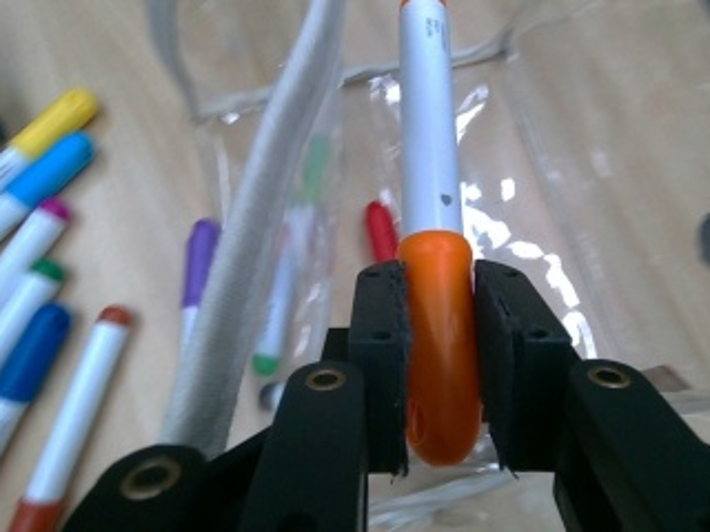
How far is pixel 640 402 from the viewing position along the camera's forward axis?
0.059 metres

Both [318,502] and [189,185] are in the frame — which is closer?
[318,502]

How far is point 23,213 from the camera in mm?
255

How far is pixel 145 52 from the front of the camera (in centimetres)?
29.4

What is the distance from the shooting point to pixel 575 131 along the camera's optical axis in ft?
0.970

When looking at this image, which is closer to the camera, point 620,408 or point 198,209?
point 620,408

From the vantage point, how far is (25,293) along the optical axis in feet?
0.795

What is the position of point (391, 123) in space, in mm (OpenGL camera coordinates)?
(23, 86, -290)

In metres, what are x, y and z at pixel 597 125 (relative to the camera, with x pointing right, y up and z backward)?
(0.157, 0.091, -0.298)

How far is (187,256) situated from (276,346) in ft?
0.211

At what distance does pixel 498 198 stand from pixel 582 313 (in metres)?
0.083

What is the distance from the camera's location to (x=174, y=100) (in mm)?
287

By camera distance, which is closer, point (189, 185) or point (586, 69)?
point (189, 185)

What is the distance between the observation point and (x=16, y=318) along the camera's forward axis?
240mm

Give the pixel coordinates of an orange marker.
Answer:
(438, 333)

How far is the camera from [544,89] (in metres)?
0.302

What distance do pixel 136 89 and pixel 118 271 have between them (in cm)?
10.8

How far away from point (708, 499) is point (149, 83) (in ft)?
1.037
